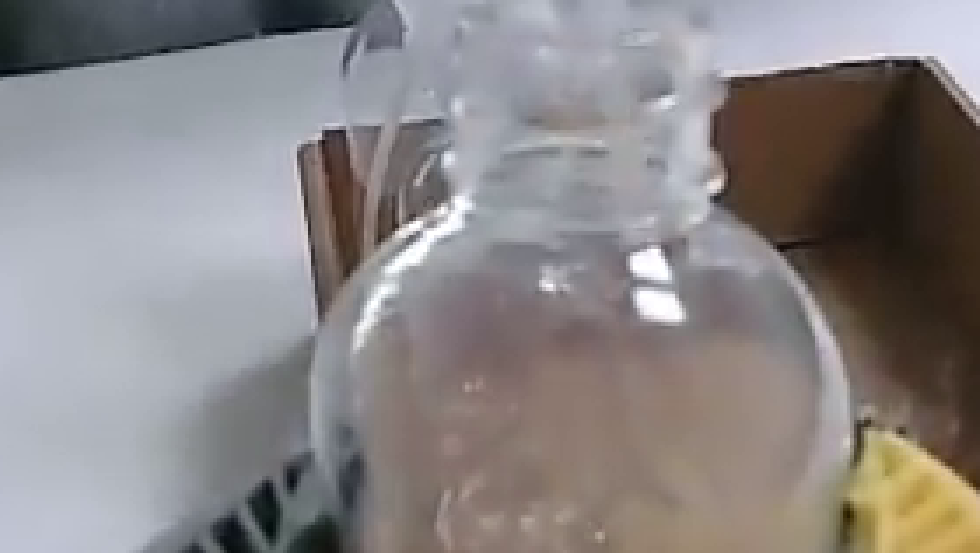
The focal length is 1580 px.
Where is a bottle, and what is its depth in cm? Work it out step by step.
Pixel: (586, 418)
Endpoints: (330, 486), (845, 486)
Size in the image = 845 − 330 = 515 px
Physical size ≈ 3.8 cm
Distance = focal length × physical size / size in the image = 1580 × 3.8 / 515 = 11.7 cm
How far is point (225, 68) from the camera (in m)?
0.475
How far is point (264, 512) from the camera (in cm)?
11.2
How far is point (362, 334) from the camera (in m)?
0.116
